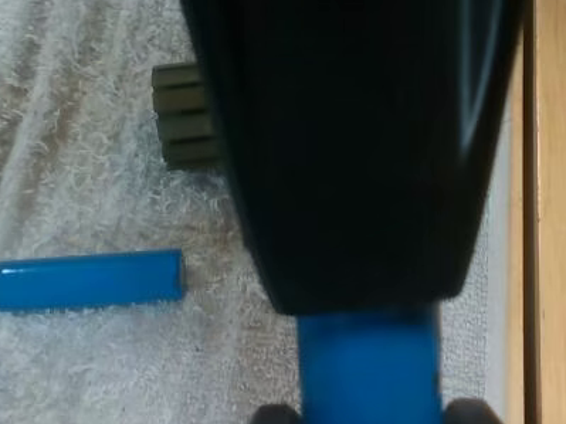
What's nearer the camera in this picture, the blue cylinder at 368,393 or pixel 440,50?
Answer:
pixel 440,50
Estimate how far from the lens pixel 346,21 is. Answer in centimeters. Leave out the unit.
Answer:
6.1
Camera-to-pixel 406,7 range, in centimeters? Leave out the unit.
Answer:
6.0
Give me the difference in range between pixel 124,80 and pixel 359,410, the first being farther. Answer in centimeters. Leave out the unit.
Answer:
27.6
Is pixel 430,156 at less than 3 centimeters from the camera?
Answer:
no
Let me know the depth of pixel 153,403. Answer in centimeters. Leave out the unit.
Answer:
30.3
